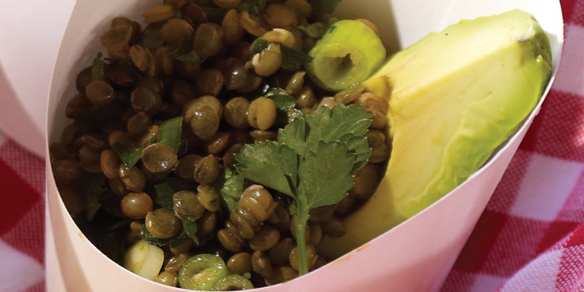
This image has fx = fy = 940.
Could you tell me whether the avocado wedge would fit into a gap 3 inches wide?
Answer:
yep
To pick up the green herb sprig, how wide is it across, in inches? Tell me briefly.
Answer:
About 0.9 inches across.
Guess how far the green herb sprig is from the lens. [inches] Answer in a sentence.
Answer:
It's roughly 7.5 inches from the lens.
